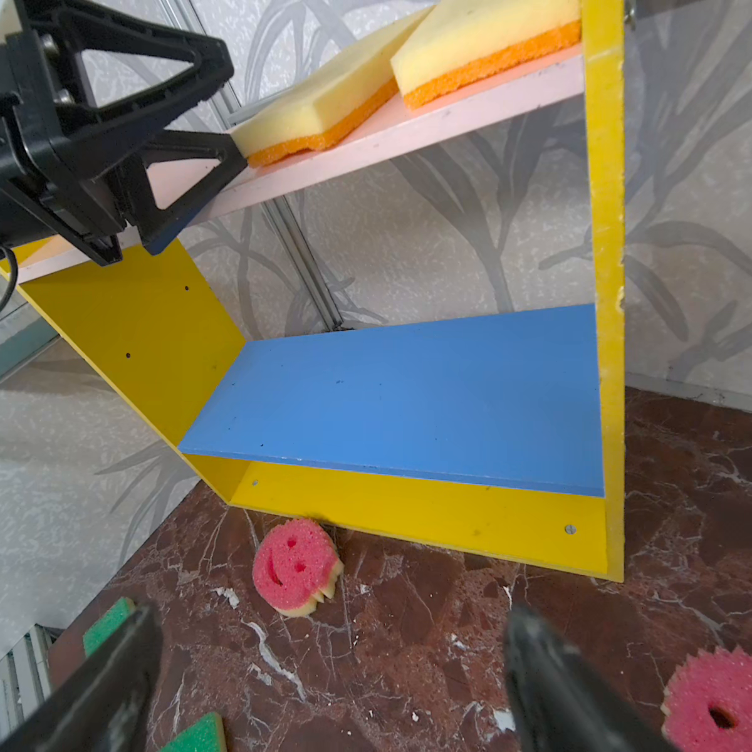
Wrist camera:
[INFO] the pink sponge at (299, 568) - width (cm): 9.9
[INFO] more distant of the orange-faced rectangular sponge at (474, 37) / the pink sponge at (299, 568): pink sponge
